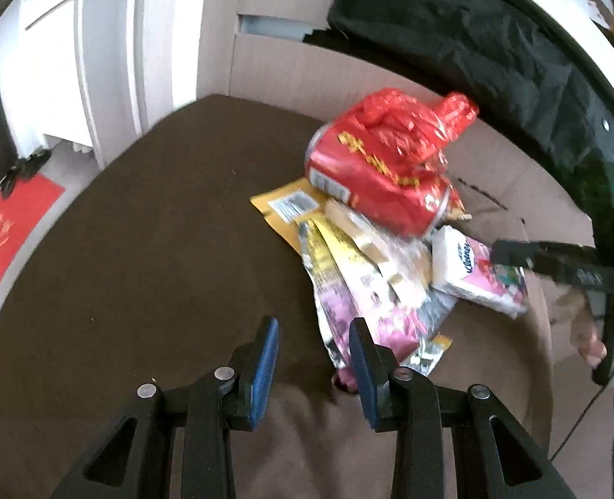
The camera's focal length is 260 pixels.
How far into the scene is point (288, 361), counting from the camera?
Approx. 13.2 centimeters
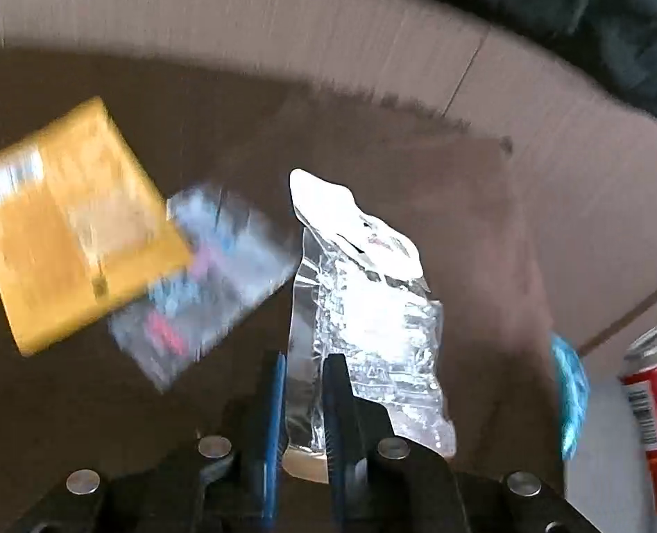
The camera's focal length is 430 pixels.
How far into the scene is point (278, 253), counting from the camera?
Approx. 21.0 centimeters
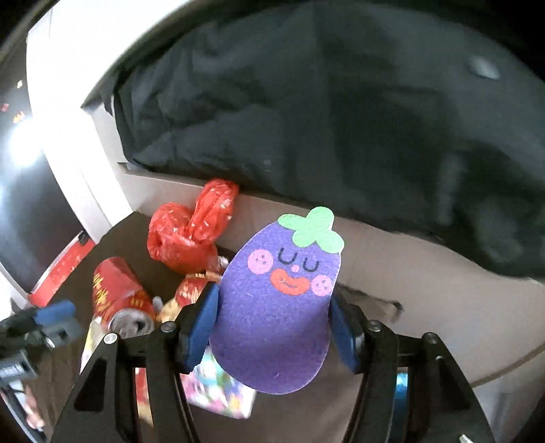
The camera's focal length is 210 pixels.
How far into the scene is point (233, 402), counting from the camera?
Approx. 12.6 centimeters
